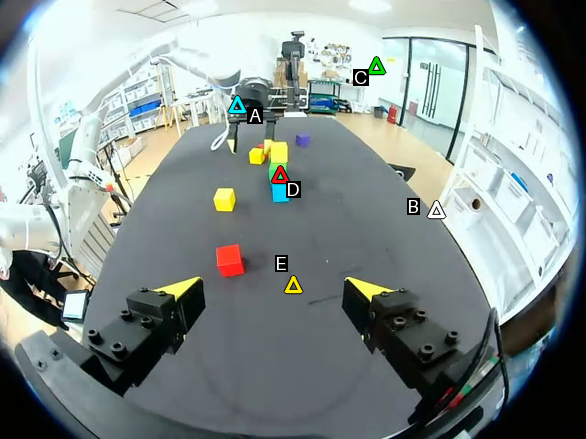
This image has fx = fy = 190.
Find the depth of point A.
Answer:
Around 0.407 metres.
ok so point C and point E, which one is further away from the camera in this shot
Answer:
Looks like point C.
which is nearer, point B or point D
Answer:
The nearer one is point D.
